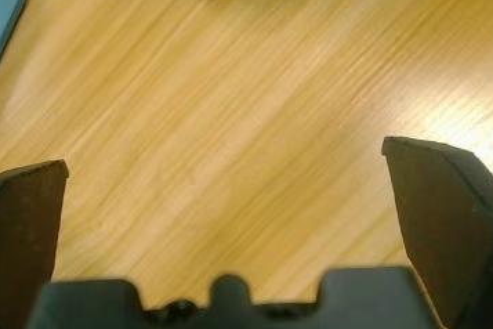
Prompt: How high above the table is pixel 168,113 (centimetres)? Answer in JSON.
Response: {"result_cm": 0.0}

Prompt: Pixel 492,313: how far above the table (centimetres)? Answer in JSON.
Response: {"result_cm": 18.5}

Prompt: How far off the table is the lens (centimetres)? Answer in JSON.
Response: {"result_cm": 27.4}

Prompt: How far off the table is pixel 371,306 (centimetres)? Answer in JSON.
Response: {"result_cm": 21.9}

